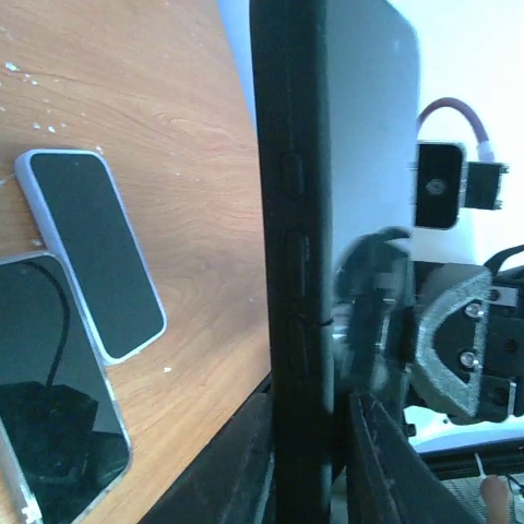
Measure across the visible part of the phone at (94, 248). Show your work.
Actual size ≈ 15.1 cm
Endpoints: (53, 150), (138, 351)
Size in pixels = √((138 − 53)² + (351 − 150)²) = 218 px
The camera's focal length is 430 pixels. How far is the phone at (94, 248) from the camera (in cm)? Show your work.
Depth = focal length × actual size / size in pixels = 430 × 15.1 / 218 = 29.8 cm
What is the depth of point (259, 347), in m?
0.53
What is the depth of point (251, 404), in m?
0.08
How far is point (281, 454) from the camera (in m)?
0.08
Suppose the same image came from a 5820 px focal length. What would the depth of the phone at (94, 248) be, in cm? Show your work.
Depth = focal length × actual size / size in pixels = 5820 × 15.1 / 218 = 403.1 cm
